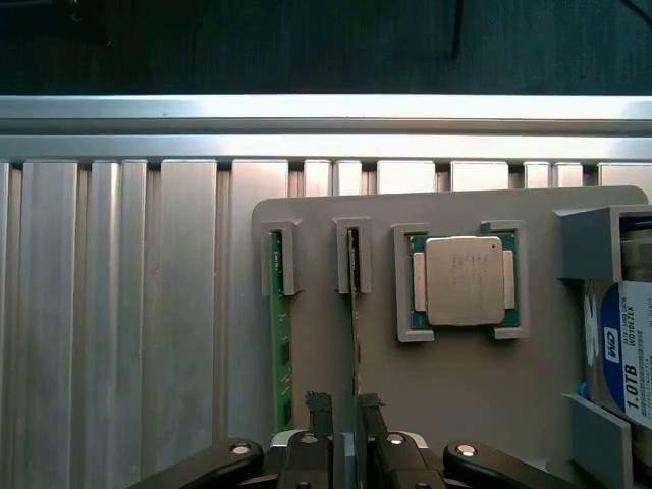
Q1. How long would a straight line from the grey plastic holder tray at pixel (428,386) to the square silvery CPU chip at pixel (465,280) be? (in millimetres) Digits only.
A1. 59

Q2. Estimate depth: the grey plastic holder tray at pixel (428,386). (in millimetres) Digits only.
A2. 208

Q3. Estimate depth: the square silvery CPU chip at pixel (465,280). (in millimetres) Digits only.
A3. 194

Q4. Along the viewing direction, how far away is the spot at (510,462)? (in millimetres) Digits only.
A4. 95

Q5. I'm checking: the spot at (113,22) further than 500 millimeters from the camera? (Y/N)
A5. Y

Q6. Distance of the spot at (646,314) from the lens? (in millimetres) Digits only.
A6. 160

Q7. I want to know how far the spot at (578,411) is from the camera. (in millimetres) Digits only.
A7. 198

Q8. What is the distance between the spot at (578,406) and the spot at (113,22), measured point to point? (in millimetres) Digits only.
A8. 1344

